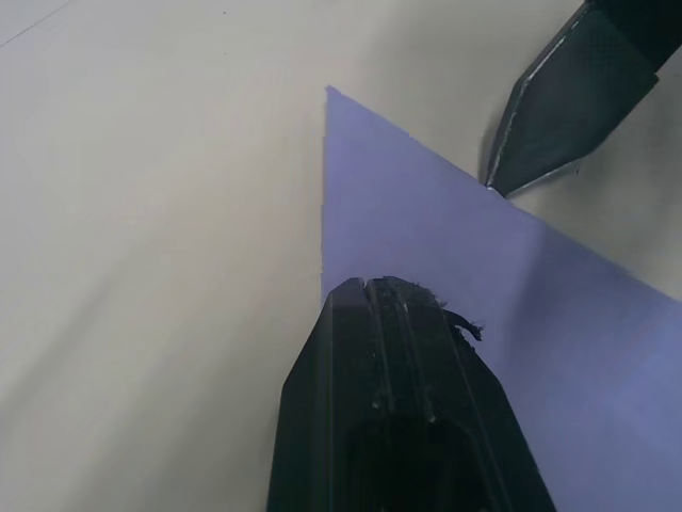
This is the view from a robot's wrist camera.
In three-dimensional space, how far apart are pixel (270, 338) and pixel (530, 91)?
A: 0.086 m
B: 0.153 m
A

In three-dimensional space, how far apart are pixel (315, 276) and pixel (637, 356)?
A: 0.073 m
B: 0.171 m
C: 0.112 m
A

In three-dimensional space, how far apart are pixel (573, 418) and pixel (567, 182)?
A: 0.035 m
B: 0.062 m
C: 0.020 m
B

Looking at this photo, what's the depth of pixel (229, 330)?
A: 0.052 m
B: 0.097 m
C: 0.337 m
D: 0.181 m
B

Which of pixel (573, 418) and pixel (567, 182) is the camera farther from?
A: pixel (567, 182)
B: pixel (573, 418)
A

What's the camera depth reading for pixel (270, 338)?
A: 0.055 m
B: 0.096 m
B

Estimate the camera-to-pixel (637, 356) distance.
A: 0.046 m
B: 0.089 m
B

